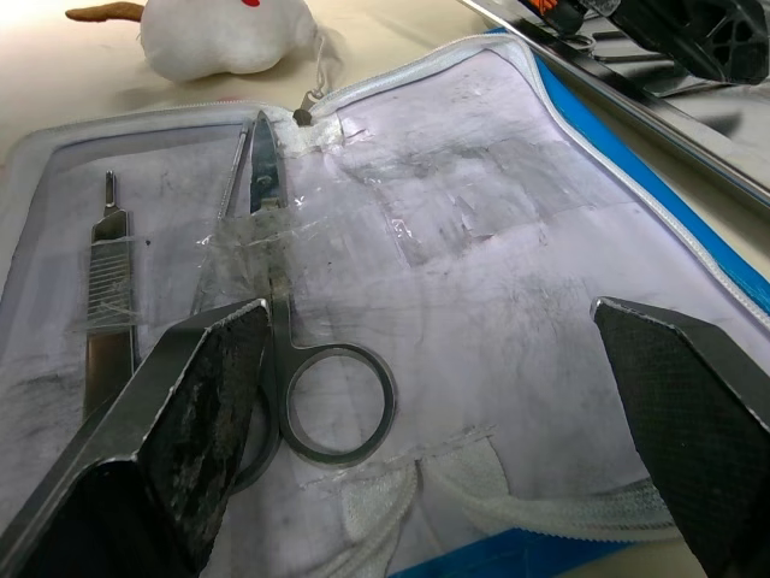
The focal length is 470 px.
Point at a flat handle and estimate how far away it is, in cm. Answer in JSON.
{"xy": [108, 276], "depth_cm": 11.8}
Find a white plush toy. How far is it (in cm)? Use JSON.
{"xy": [230, 30], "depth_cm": 19.2}
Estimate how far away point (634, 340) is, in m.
0.095
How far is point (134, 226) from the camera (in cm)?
13.0
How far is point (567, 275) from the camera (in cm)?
11.0
